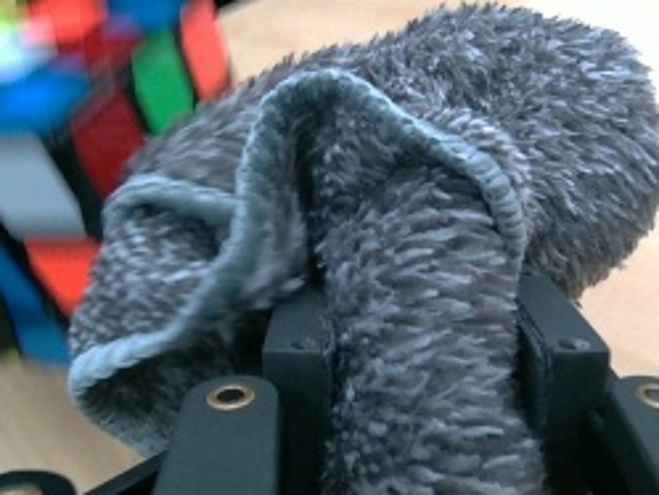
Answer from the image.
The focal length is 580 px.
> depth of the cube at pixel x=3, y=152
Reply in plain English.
The camera's distance to the cube at pixel x=3, y=152 comes out to 3.2 in.
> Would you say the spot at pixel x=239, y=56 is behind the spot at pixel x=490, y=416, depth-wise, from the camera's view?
Yes.
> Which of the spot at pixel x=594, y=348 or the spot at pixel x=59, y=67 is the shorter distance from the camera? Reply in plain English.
Out of the spot at pixel x=594, y=348 and the spot at pixel x=59, y=67, closest to the camera is the spot at pixel x=594, y=348.
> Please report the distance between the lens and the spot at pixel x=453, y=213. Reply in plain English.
From where the picture was taken, the spot at pixel x=453, y=213 is about 3.0 in away.
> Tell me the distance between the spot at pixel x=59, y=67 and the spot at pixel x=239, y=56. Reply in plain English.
The spot at pixel x=59, y=67 and the spot at pixel x=239, y=56 are 15.2 in apart.
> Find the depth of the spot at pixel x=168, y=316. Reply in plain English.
The spot at pixel x=168, y=316 has a depth from the camera of 3.3 in.
